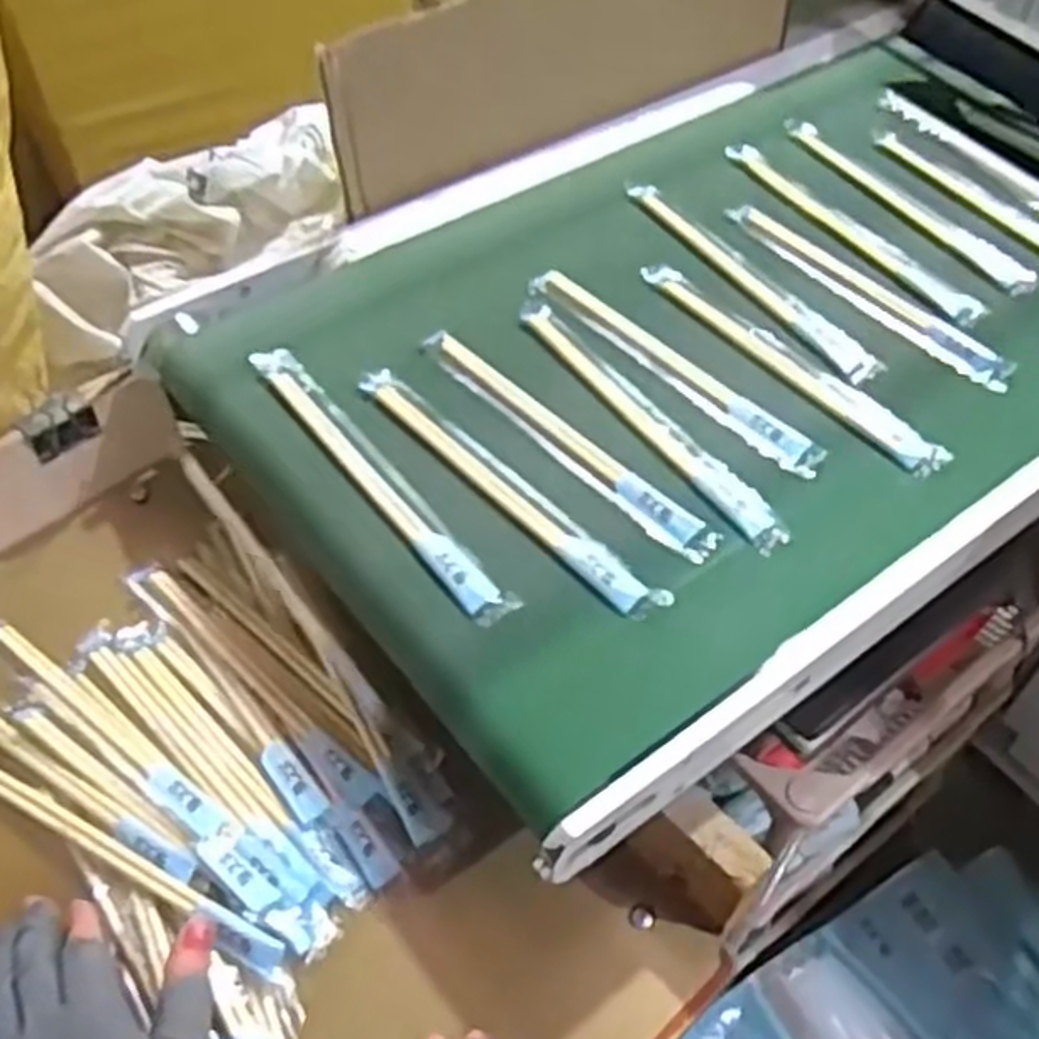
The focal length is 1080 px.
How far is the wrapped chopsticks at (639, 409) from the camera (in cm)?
62.4
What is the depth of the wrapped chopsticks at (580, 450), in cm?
60.9
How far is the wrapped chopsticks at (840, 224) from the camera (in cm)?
74.0
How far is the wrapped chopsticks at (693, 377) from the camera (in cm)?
65.1
